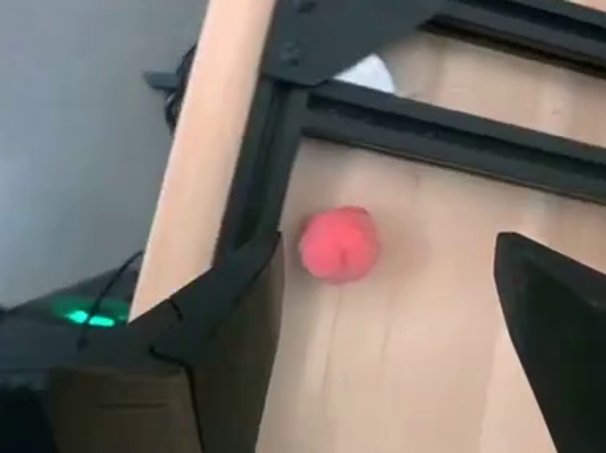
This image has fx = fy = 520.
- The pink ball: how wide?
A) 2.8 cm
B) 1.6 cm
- A) 2.8 cm
